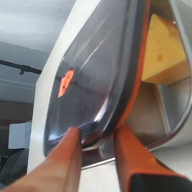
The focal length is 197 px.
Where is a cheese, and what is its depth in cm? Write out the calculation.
Location: (163, 48)
Endpoints: (164, 84), (173, 22)
Size in the image = √((173 - 164)² + (84 - 22)²) = 63 px
Real size ≈ 6.1 cm
Depth = focal length · real size / size in the image = 197 · 6.1 / 63 = 19.1 cm
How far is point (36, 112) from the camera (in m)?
0.79
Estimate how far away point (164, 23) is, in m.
0.19
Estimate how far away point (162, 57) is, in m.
0.18
